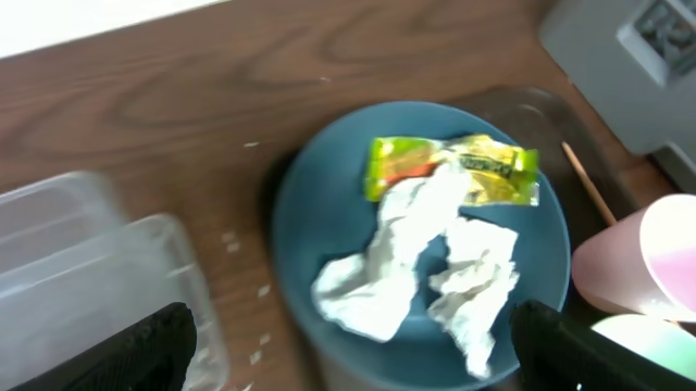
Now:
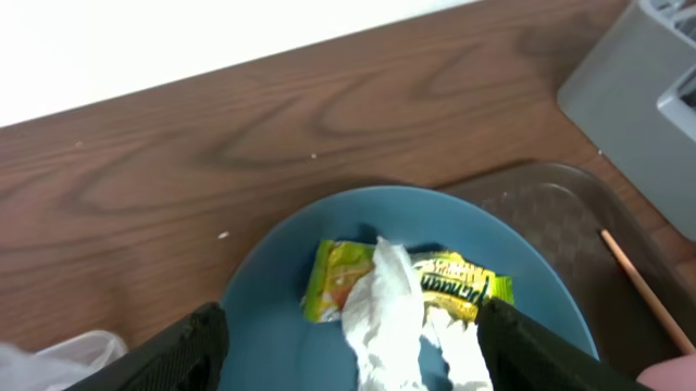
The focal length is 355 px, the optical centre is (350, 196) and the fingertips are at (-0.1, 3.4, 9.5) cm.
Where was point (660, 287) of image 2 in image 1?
[602, 185]
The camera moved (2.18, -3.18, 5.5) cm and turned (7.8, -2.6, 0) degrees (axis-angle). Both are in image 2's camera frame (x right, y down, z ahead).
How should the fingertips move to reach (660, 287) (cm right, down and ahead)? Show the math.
Match in image 1: (602, 185)
Lens distortion: small
With the camera's turn undone = (602, 185) rotated by (-7.8, 2.6, 0) degrees = (628, 234)
Disparity in y = 234 - 287 = -53 px
Pixels from centre = 234 - 196 = 38 px
Depth = (focal length · move down - pixels from centre · move ahead) / disparity = (355 · (-3.18) - 38 · 5.5) / (-53) = (-1128.9 - 209) / (-53) = -1337.9 / (-53) = 25.2 cm
Right of the camera ≈ 22.3 cm
Down from the camera ≈ 6.6 cm
From the fingertips = (right, down, depth) - fingertips = (22.3, 6.6, 25.2) - (-0.1, 3.4, 9.5) = (22.4, 3.2, 15.7) cm
Would closing now pinch that exact spot? no
